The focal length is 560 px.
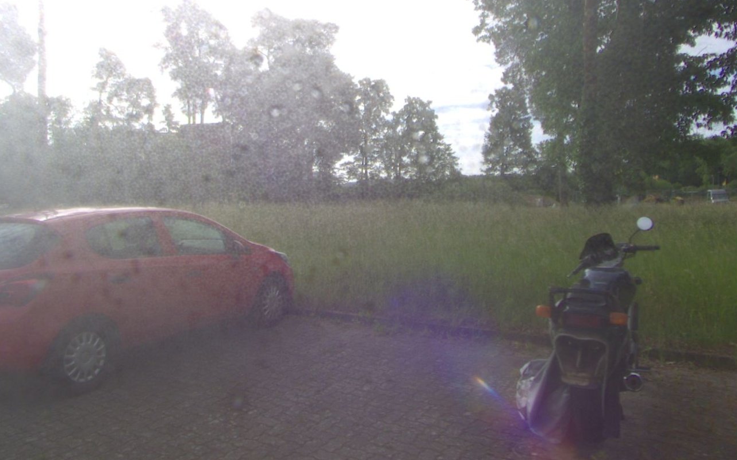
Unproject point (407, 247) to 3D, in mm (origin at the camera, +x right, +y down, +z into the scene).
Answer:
(552, 248, 8321)

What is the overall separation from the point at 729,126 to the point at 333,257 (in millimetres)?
20065

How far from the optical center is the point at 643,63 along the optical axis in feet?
58.8

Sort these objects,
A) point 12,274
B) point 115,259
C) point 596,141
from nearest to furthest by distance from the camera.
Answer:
point 12,274
point 115,259
point 596,141

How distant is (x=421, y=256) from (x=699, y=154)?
1956cm

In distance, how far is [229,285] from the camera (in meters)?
5.98

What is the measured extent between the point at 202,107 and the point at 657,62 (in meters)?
46.0

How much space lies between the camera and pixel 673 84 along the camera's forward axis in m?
19.5

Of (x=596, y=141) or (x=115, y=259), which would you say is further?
(x=596, y=141)

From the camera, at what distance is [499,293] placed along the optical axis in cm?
670

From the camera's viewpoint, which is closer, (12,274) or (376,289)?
(12,274)

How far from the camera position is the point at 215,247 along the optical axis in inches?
240

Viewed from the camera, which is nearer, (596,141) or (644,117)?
(644,117)

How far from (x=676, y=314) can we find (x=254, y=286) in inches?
172

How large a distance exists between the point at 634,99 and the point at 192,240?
55.9 ft

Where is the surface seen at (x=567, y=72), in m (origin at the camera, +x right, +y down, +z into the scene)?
(8.92, -6.85, 26.01)

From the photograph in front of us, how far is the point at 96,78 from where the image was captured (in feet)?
234

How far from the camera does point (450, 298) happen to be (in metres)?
6.92

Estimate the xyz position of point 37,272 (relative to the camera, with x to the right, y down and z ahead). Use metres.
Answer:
(-2.59, 0.32, 4.24)

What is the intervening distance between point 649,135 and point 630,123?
3.13ft

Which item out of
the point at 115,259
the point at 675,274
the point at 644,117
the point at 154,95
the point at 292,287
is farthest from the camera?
the point at 154,95

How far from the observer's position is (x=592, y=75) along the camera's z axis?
73.8 feet

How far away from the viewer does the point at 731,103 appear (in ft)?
86.5
